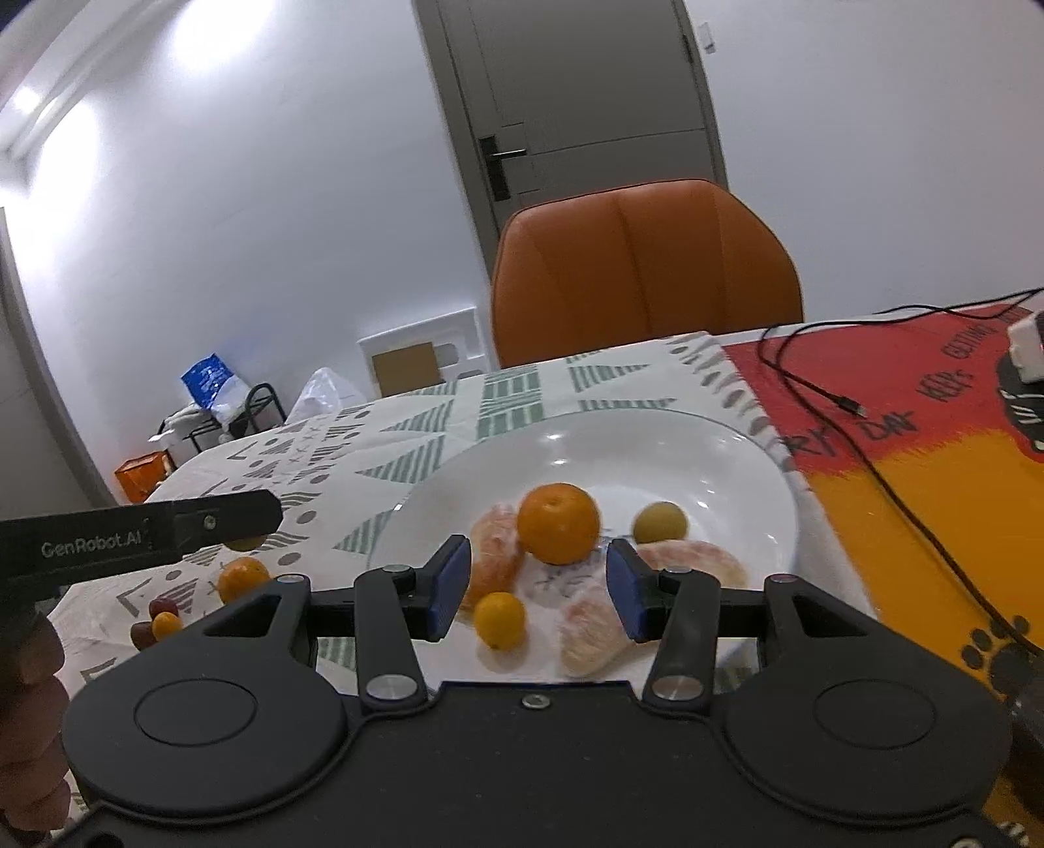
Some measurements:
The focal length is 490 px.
width across the small kumquat located at x=499, y=619: 23 millimeters.
d(the small kumquat located at x=499, y=619, the plate located at x=750, y=482): 132 millimeters.
